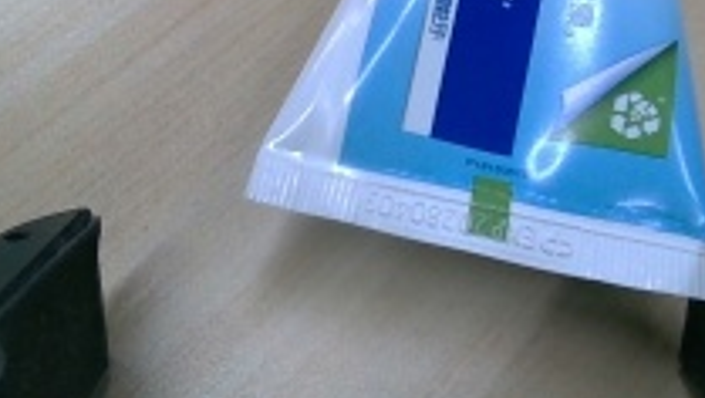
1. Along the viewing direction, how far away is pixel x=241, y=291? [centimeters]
It's 11 centimeters away.
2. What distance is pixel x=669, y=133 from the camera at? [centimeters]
9 centimeters, roughly.
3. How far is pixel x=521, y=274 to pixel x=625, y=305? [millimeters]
I'd say 16 millimeters.
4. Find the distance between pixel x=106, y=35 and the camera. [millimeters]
Estimated at 135 millimeters.
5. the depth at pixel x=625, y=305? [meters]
Roughly 0.11 meters.
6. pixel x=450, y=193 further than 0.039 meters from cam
Yep.
